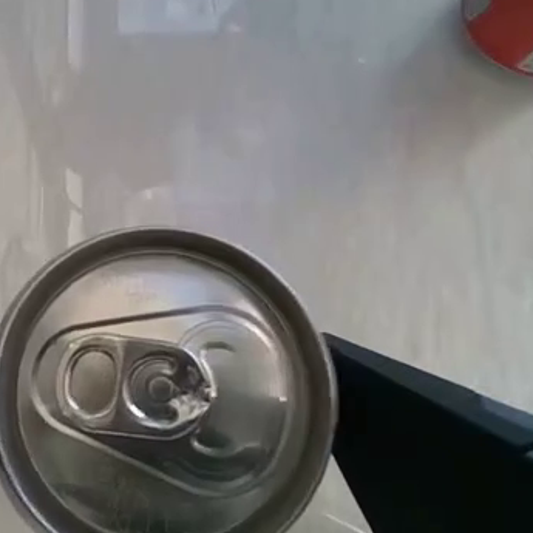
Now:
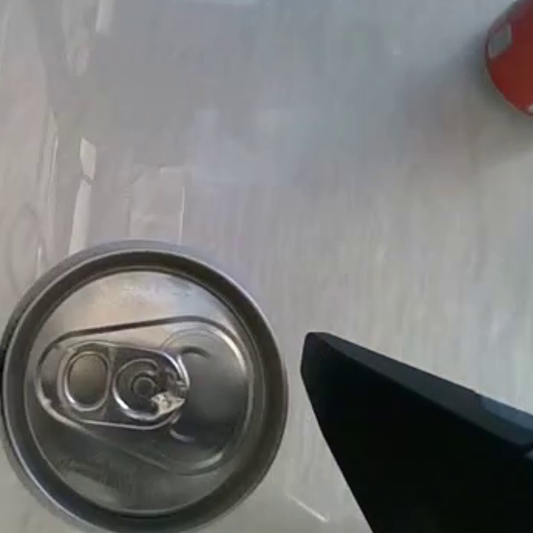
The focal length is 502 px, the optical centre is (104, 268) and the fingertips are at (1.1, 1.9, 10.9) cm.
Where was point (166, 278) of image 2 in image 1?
[180, 263]
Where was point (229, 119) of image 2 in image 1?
[209, 131]
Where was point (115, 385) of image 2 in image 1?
[125, 387]
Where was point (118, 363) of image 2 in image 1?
[129, 361]
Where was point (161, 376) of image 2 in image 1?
[181, 375]
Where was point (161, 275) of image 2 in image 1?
[174, 260]
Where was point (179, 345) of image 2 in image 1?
[201, 339]
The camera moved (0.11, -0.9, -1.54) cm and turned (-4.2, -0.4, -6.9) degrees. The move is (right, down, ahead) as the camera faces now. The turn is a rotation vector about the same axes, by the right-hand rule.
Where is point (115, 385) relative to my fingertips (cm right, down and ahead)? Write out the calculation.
Match in image 1: (125, 387)
Lens distortion: small
Corrected for the turn = (125, 387) rotated by (4.2, 0.4, 6.9) degrees = (116, 351)
Parallax in y = 351 − 385 = -34 px
Pixels from centre = 351 − 268 = 83 px
Depth = (focal length × move down − pixels from centre × move ahead) ÷ parallax = (502 × (-0.9) − 83 × (-1.54)) ÷ (-34) = (-451.8 − (-127.82)) ÷ (-34) = -323.98 ÷ (-34) = 9.5 cm
Right of the camera = (x − centre x) × depth ÷ focal length = (115 − 104) × 9.5 ÷ 502 = 0.2 cm
Down from the camera = (y − centre y) × depth ÷ focal length = (385 − 268) × 9.5 ÷ 502 = 2.2 cm
Offset = (right, down, depth) − fingertips = (0.2, 2.2, 9.5) − (1.1, 1.9, 10.9) = (-0.9, 0.3, -1.4) cm
If I closed now, would that point be between the fingertips? yes
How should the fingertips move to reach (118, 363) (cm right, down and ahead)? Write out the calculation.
Match in image 1: (129, 361)
Lens distortion: small
Corrected for the turn = (129, 361) rotated by (4.2, 0.4, 6.9) degrees = (123, 326)
Parallax in y = 326 − 363 = -37 px
Pixels from centre = 326 − 268 = 58 px
Depth = (focal length × move down − pixels from centre × move ahead) ÷ parallax = (502 × (-0.9) − 58 × (-1.54)) ÷ (-37) = (-451.8 − (-89.32)) ÷ (-37) = -362.48 ÷ (-37) = 9.8 cm
Right of the camera = (x − centre x) × depth ÷ focal length = (118 − 104) × 9.8 ÷ 502 = 0.3 cm
Down from the camera = (y − centre y) × depth ÷ focal length = (363 − 268) × 9.8 ÷ 502 = 1.9 cm
Offset = (right, down, depth) − fingertips = (0.3, 1.9, 9.8) − (1.1, 1.9, 10.9) = (-0.8, 0.0, -1.1) cm
If I closed now, would that point be between the fingertips? yes
